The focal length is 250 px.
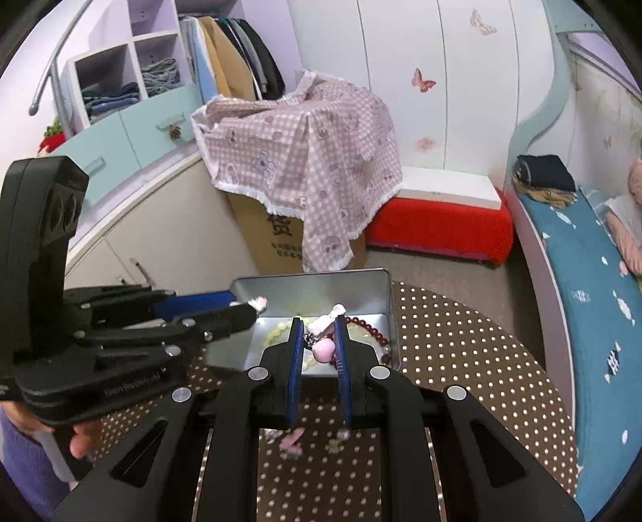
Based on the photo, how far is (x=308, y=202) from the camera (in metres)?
0.670

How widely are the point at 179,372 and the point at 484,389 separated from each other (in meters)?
0.232

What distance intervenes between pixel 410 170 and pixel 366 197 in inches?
18.51

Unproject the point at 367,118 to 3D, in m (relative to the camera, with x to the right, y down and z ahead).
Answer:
(0.210, -0.610, 0.870)

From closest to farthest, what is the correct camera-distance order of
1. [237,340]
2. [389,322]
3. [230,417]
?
[230,417] < [389,322] < [237,340]

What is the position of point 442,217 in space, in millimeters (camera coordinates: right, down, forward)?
(586, -233, 1031)

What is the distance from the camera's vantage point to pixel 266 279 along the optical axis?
22.5cm

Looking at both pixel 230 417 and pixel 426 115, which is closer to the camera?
pixel 230 417

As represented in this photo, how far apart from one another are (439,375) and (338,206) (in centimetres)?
61.7

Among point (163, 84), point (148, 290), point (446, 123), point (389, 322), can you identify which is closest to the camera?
point (148, 290)

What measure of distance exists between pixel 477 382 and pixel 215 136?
93.6 cm

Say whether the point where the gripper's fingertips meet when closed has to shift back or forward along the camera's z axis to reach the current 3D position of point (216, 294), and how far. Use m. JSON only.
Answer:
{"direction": "forward", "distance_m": 0.034}

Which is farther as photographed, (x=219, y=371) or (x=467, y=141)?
(x=467, y=141)

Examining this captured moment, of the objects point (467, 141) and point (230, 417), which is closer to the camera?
point (230, 417)

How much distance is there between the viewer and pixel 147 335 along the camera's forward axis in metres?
0.087

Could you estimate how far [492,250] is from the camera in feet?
3.353

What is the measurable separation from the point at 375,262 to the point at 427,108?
2.925 feet

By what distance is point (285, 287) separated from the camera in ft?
0.757

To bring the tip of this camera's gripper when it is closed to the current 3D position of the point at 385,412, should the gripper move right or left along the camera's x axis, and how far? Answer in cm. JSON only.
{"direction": "right", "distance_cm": 1.9}

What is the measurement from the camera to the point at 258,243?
1.067 meters

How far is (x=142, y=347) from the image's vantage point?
0.276ft

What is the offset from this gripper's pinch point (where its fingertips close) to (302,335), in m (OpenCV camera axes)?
(-0.007, -0.007, -0.023)

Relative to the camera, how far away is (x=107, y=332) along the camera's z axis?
8.1cm

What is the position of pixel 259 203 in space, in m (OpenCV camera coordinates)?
(-0.215, -0.241, 0.898)

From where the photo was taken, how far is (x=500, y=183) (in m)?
1.080

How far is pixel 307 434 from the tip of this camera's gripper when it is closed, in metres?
0.114

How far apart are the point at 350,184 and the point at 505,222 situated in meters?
0.776
